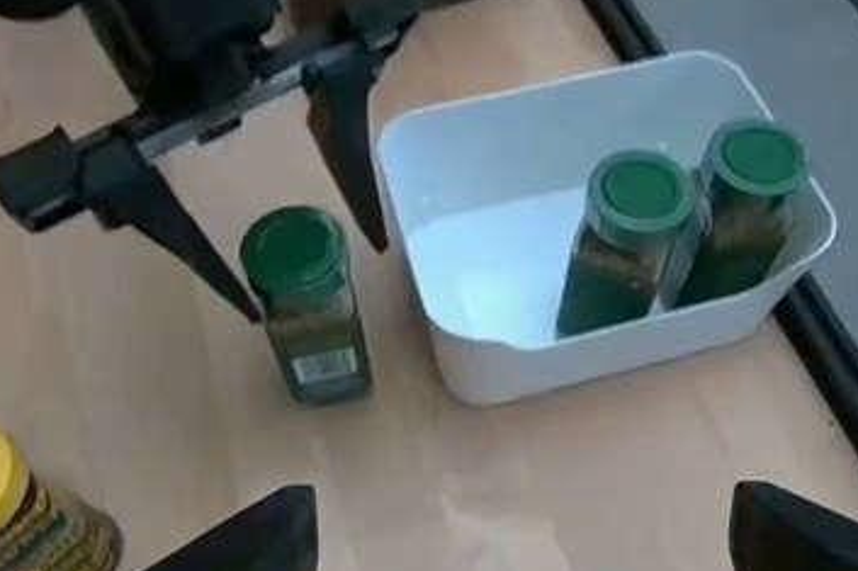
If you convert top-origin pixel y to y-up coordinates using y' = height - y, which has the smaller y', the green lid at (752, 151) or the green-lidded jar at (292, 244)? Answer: the green-lidded jar
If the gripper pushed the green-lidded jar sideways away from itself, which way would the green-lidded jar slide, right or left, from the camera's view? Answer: left
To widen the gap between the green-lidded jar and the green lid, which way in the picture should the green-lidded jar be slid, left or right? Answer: left
